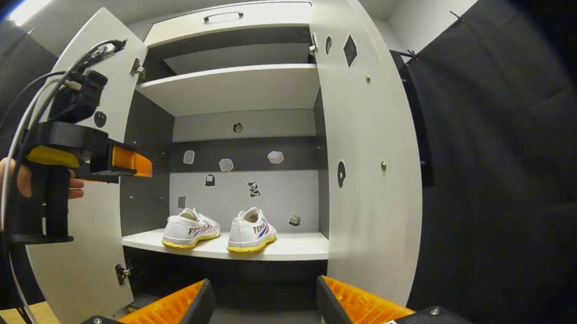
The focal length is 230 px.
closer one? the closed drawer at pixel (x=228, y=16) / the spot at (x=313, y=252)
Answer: the spot at (x=313, y=252)
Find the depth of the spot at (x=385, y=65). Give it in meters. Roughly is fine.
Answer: about 0.16 meters
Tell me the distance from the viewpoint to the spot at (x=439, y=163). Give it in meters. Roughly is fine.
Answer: about 0.80 meters
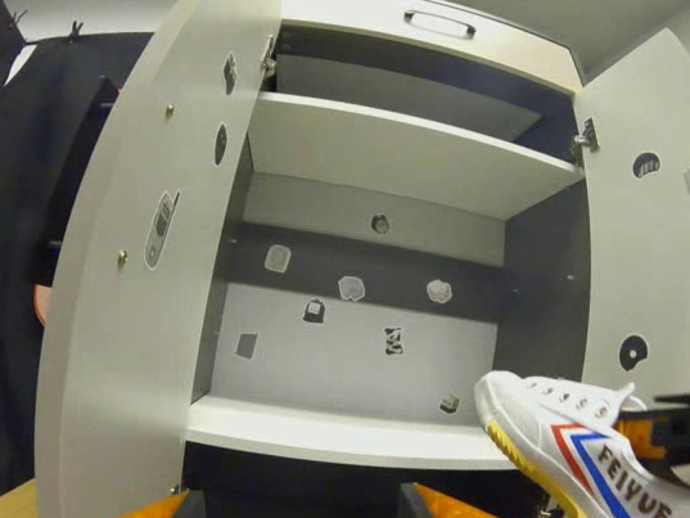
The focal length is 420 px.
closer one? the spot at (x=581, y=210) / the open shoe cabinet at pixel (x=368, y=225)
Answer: the spot at (x=581, y=210)
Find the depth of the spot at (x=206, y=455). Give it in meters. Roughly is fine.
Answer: about 0.57 meters
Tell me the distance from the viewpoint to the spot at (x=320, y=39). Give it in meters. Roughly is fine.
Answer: about 0.56 meters
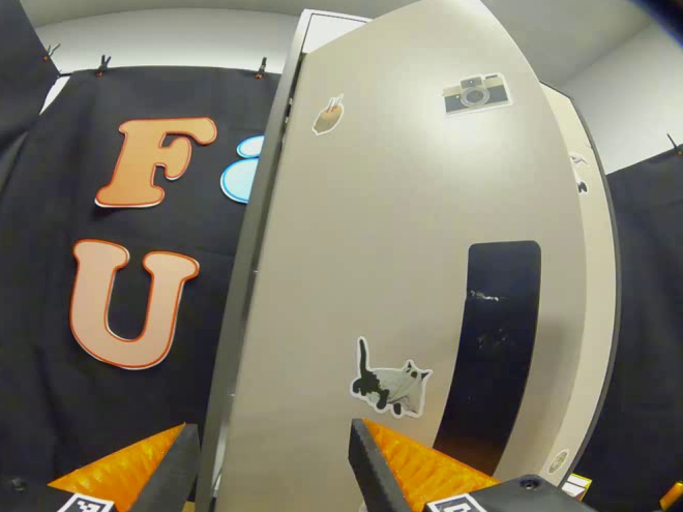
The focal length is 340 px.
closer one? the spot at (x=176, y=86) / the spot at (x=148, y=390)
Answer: the spot at (x=148, y=390)
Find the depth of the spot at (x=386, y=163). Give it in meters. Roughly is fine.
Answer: about 0.24 meters
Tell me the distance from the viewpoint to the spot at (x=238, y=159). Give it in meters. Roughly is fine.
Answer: about 0.76 meters
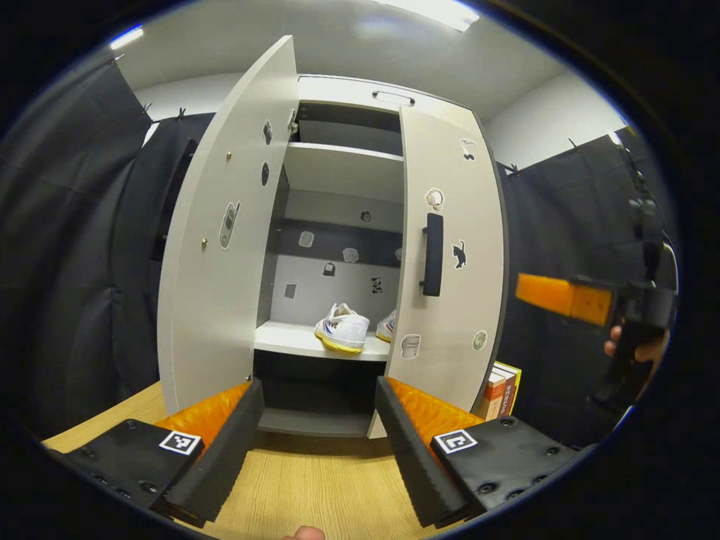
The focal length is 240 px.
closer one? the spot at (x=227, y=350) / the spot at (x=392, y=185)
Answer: the spot at (x=227, y=350)
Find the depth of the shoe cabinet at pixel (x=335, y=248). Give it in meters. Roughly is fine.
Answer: about 0.70 meters
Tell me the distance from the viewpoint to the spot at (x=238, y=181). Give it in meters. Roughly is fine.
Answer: about 0.22 meters
